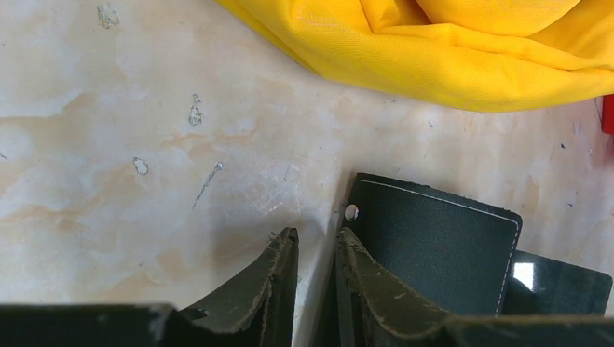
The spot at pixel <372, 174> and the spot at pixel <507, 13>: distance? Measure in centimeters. ~7.5 centimeters
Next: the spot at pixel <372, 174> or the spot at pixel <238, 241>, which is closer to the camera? the spot at pixel <238, 241>
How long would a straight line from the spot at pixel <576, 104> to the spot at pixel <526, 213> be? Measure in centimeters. ~7.0 centimeters
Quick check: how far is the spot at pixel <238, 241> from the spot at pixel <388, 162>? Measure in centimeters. ~7.1 centimeters
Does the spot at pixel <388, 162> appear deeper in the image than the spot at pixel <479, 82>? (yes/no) yes
